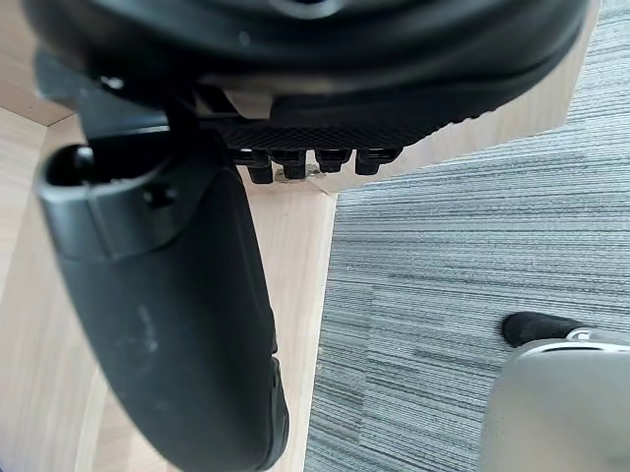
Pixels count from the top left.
1. Checking: how far is the surface at (47,422) from my camera right now?
296 mm
2. I'd like to know the distance between the surface at (47,422) and the surface at (269,390).
378 mm
3. The surface at (320,411) closer than the surface at (269,390)?
no
4. what is distance of the surface at (188,383) to the camera
59 mm
5. Depth of the surface at (284,428) from the viewer?
95 mm
6. Compute the depth of the surface at (572,173) in camera coordinates.
504 mm
7. I need to know: is the surface at (479,71) over 70 mm from the camera?
no
